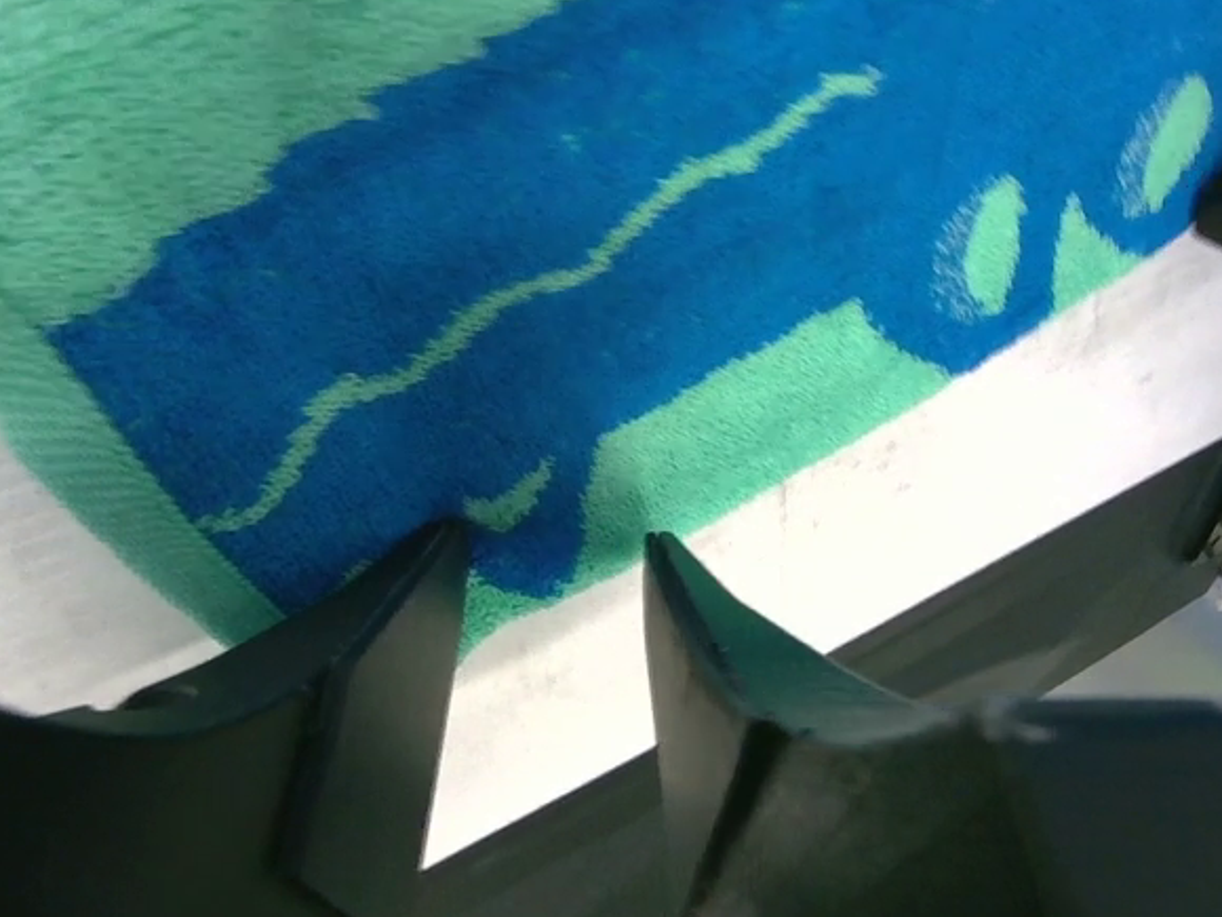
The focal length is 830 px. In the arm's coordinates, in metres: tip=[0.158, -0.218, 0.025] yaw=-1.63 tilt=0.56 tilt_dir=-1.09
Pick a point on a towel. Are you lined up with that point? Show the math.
Towel: pixel (321, 245)
Spot straight below the gripper: (548, 543)
Gap right in the image ~ -0.030 m
Gap up in the image ~ 0.060 m
Image right, in the arm's axes = (cos(yaw), sin(yaw)) = (cos(-1.63), sin(-1.63)) = (-0.059, -0.998)
Image up, in the arm's axes = (-sin(yaw), cos(yaw)) = (0.998, -0.059)
Move = gap right * image right + gap up * image up = -0.030 * (-0.059, -0.998) + 0.060 * (0.998, -0.059) = (0.062, 0.026) m
Goal = tip + move = (0.158, -0.218) + (0.062, 0.026) = (0.220, -0.192) m
Length of the move = sqrt(0.062**2 + 0.026**2) = 0.067 m
Lined up (within 0.02 m)? 0.067 >= 0.02, so no
